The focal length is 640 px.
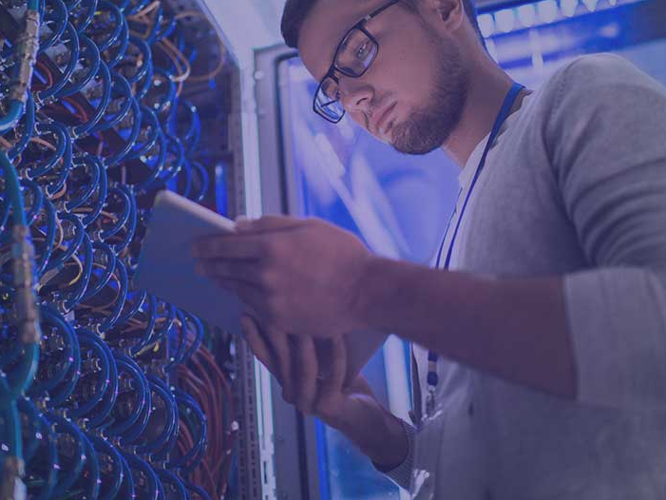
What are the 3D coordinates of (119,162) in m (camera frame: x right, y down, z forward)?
(-0.43, -0.18, 1.28)

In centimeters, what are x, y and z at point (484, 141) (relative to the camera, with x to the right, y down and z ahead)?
(27, -20, 115)

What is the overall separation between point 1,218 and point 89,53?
409mm

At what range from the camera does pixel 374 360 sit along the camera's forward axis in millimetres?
1846

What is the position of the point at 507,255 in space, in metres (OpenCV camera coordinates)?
(0.23, 0.01, 0.84)

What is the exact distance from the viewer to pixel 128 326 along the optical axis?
1.31m

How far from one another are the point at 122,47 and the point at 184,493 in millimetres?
884

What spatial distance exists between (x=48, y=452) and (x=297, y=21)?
0.98 m

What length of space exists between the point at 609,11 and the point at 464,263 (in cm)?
114

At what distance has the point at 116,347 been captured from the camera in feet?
4.12

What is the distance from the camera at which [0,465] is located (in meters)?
0.81

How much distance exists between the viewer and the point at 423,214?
79.8 inches

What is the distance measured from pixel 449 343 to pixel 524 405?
0.19 metres

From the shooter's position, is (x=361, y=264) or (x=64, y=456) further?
(x=64, y=456)

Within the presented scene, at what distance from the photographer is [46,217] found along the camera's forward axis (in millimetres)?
1021

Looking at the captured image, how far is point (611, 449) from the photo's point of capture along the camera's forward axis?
73 cm

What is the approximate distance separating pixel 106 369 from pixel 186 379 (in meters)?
0.38

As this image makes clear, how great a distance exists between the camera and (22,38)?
934 millimetres

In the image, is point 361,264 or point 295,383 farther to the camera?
point 295,383

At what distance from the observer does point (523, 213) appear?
0.85m

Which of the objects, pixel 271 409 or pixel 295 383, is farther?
pixel 271 409

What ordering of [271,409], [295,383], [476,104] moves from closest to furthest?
[295,383]
[476,104]
[271,409]

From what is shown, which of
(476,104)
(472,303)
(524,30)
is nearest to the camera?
(472,303)
